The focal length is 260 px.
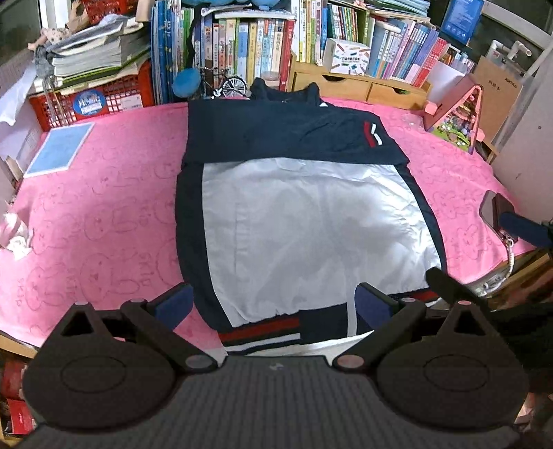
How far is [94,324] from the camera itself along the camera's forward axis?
0.219ft

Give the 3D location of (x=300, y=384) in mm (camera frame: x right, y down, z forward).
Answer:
(6, 36, 52)

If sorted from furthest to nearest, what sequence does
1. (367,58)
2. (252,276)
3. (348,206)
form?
(367,58)
(348,206)
(252,276)

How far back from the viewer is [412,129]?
63.3cm

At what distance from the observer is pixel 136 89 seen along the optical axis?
1.620 feet

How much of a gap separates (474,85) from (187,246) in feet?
2.542

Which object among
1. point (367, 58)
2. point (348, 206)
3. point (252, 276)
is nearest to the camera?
point (252, 276)

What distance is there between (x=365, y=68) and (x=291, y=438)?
0.784 meters

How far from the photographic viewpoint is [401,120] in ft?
2.144

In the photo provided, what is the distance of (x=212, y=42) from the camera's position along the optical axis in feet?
1.629

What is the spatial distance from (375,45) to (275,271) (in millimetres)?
687

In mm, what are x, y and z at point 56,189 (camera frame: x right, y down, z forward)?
(-439, -76, 376)

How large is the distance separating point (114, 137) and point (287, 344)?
536 millimetres

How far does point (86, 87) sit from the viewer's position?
38.6 centimetres

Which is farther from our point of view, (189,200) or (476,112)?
(476,112)

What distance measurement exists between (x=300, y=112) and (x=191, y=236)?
0.364 metres

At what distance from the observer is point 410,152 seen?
0.561 meters

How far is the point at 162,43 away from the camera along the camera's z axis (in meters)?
0.437

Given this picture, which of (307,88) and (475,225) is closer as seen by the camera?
(475,225)

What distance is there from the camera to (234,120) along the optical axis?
0.485 m

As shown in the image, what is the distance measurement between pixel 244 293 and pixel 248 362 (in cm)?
24.5

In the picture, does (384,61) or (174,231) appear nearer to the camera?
(174,231)

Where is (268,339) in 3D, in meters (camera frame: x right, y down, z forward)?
(-0.010, 0.132, 0.287)
